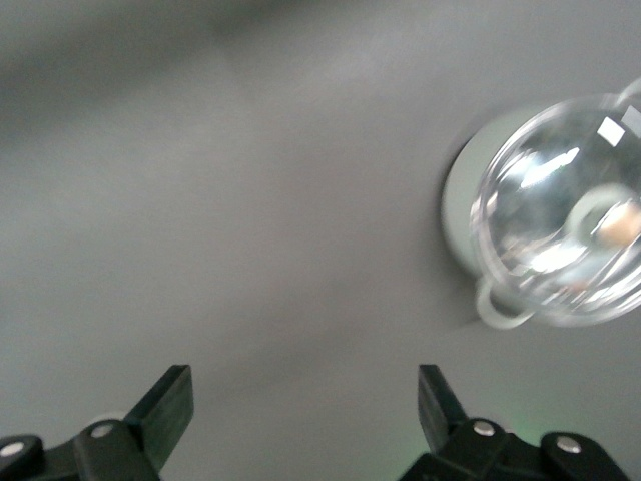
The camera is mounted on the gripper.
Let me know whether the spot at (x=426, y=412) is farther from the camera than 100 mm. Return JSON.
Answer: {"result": true}
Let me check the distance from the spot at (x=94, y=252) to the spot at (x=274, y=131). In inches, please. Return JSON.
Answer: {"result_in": 13}
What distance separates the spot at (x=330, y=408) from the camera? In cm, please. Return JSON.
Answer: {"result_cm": 63}
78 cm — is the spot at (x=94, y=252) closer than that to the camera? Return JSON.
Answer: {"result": true}
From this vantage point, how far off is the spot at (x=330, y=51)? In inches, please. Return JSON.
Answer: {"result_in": 20}
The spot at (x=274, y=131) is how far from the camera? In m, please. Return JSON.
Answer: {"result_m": 0.53}
